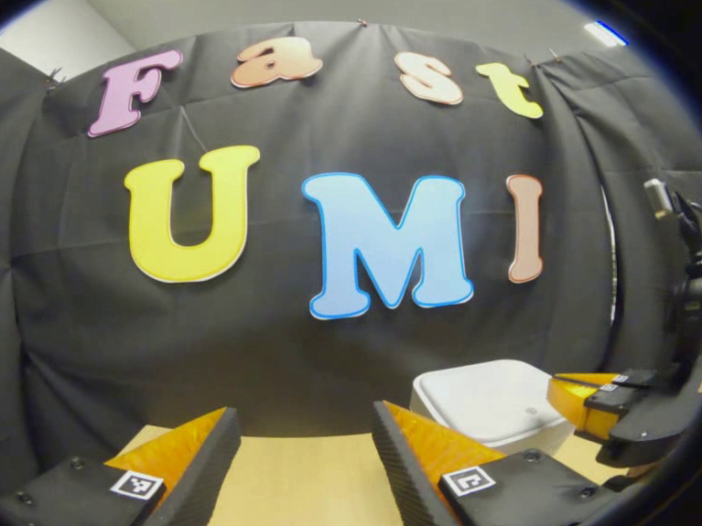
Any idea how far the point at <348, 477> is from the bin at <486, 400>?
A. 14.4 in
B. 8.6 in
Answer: A. 14.4 in
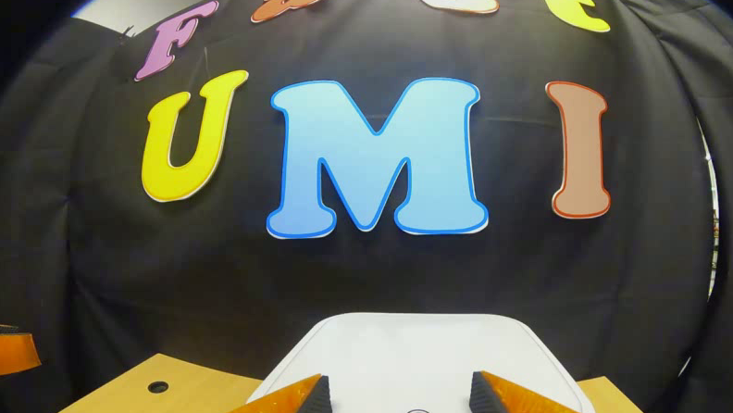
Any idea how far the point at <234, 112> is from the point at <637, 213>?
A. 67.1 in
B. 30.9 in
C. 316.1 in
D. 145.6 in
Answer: B. 30.9 in
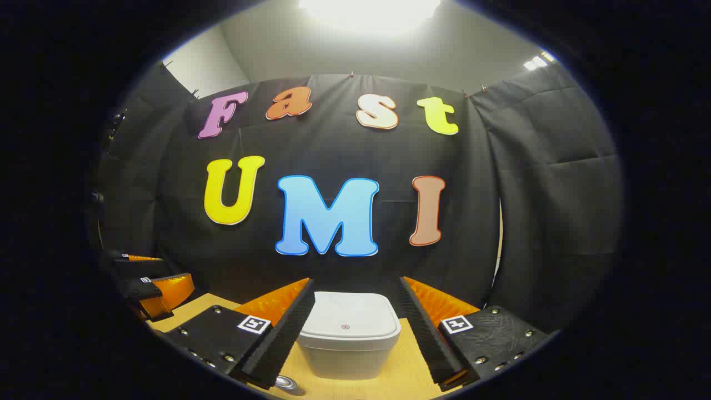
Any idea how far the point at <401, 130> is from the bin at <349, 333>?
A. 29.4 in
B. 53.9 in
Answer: A. 29.4 in
